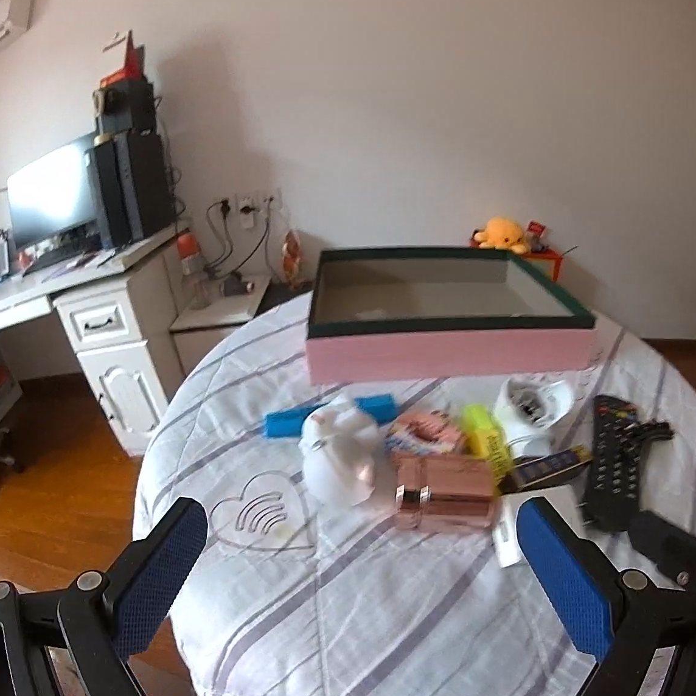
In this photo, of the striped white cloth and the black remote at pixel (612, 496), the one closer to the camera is the striped white cloth.
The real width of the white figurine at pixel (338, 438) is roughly 4.4 cm.
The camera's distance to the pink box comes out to 47.8 cm.
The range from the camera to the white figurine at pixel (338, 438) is 22.4 cm.
